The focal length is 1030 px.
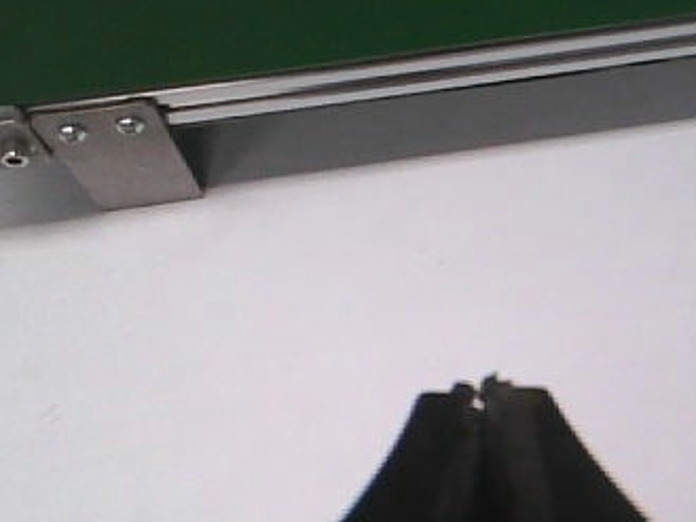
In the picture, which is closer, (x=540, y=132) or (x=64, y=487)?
(x=64, y=487)

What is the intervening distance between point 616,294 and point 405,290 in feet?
0.230

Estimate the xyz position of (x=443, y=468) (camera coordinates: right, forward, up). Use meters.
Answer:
(0.009, 0.102, -0.020)

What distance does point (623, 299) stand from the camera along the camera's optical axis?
13.20 inches

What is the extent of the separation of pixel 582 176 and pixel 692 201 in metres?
0.039

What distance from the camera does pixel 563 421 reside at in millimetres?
111

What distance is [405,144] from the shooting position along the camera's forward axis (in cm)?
35.9

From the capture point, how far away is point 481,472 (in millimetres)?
112

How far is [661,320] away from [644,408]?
30 mm

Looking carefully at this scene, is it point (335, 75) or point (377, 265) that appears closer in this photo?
point (335, 75)

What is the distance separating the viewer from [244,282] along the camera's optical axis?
347 millimetres

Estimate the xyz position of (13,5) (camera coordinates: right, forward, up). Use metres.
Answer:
(-0.083, 0.272, 0.065)

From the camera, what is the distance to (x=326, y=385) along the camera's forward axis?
33.4 centimetres

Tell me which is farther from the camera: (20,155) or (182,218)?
(182,218)

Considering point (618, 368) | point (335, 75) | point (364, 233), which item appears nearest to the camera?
point (335, 75)

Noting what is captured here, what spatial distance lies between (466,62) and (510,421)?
0.200 metres

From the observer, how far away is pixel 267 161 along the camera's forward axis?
0.360 meters

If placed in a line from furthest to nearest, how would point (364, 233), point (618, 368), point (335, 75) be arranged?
point (364, 233) → point (618, 368) → point (335, 75)

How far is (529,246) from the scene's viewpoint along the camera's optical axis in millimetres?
344

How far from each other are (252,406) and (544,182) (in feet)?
0.400

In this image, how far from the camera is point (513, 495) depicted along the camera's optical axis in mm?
92

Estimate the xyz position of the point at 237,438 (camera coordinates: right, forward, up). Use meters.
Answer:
(-0.033, 0.331, -0.055)

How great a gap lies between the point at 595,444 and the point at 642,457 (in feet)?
0.049
